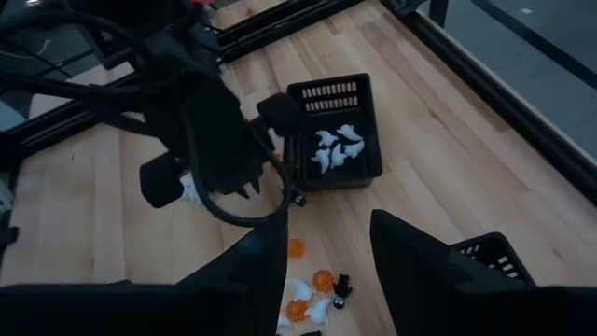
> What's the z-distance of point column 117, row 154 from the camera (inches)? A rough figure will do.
~20 in
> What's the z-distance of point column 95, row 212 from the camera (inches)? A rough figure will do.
~18 in
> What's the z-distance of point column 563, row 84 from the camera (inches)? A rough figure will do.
~54 in
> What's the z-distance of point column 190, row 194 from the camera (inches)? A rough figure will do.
~17 in
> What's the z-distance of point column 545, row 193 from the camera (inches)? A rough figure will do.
~13 in
